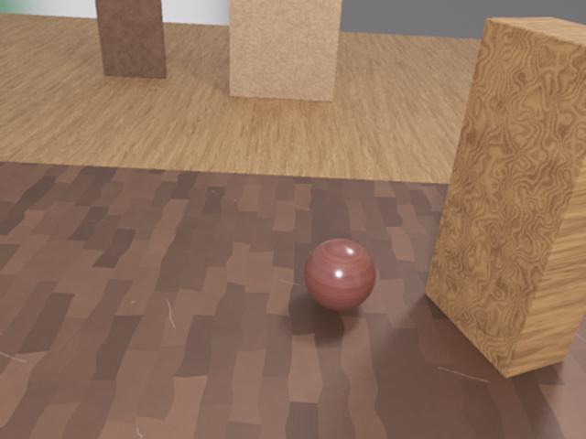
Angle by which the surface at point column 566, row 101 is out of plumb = 0°
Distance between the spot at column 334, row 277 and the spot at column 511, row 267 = 12 cm
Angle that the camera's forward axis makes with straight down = 60°
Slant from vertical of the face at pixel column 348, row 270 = 42°
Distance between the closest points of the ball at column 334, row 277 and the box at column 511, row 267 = 5 cm
